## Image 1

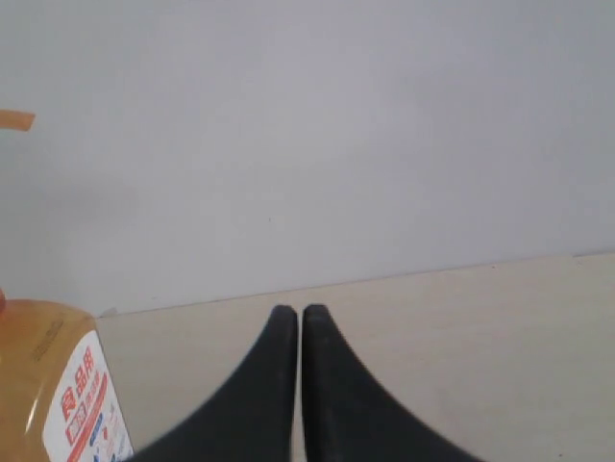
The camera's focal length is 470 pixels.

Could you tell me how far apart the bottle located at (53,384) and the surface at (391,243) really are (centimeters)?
45.2cm

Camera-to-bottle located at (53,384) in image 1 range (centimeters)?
17.1cm

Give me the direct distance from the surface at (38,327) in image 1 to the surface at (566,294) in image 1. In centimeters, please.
51.8cm

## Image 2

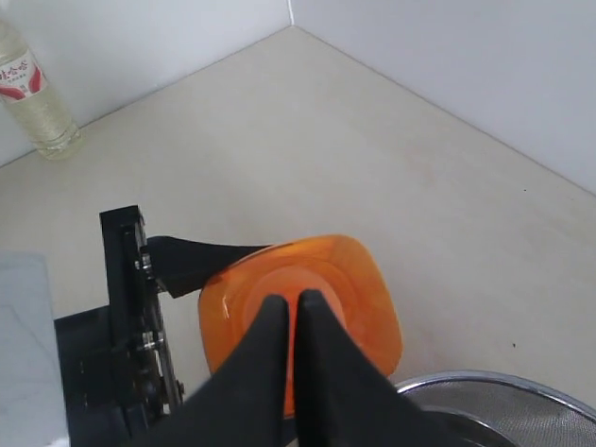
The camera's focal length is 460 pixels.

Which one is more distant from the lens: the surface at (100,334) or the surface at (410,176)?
The surface at (410,176)

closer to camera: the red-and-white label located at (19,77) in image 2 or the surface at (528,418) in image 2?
The surface at (528,418) in image 2

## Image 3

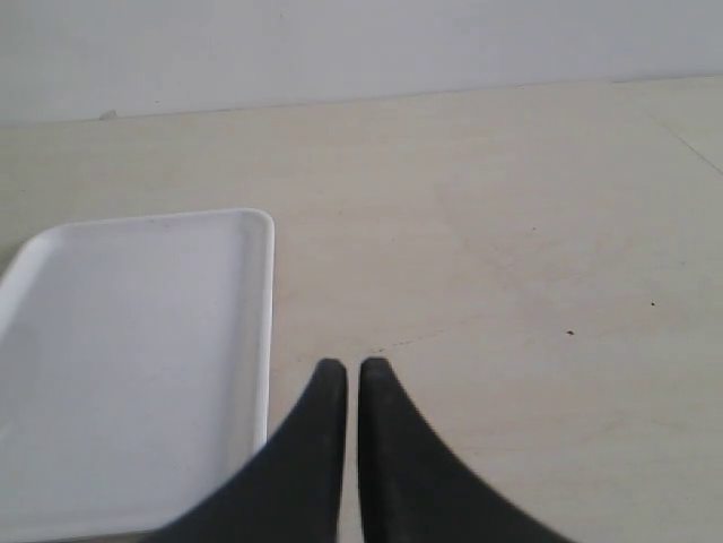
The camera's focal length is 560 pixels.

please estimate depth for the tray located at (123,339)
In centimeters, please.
35.7cm

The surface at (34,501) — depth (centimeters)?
27.1cm

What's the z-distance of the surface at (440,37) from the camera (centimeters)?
61.6cm

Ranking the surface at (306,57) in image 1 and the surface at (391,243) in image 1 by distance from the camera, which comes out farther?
The surface at (391,243) in image 1

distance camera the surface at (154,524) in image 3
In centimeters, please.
26.0cm

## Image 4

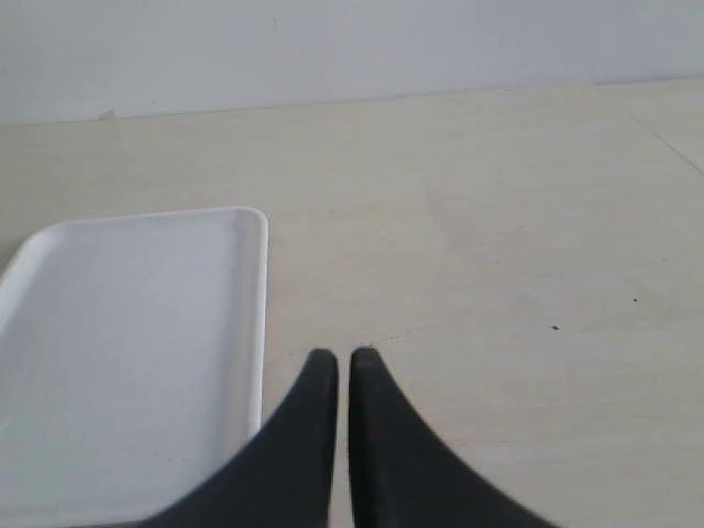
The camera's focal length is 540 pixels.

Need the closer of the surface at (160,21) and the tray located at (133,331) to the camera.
The tray located at (133,331)

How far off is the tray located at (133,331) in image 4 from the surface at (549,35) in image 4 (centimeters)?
54.0cm

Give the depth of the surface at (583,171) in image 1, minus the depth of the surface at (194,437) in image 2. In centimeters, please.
49.1cm

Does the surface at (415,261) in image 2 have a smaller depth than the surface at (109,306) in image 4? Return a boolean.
False

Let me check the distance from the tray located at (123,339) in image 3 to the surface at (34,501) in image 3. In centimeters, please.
10.7cm

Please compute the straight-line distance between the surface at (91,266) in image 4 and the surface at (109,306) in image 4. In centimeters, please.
5.5cm

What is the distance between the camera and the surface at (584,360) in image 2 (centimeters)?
36.8cm

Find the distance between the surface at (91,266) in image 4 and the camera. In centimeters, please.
42.0cm

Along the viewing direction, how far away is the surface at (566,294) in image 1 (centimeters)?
52.4cm

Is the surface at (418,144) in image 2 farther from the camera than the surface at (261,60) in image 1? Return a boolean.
True

